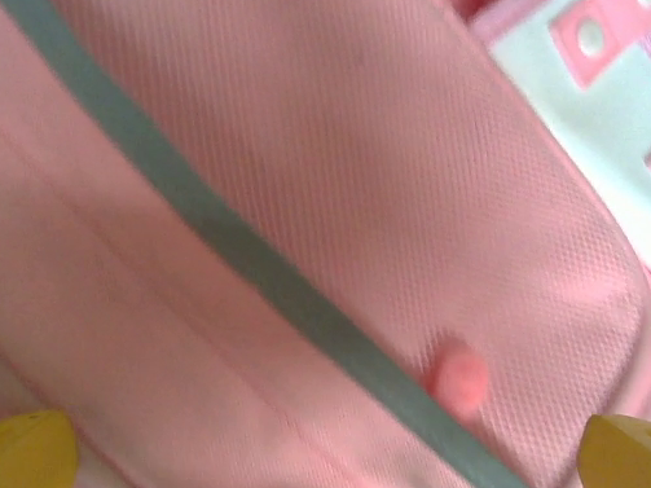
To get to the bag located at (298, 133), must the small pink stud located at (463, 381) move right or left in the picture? Left
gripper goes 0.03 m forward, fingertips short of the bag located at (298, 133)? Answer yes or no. Yes
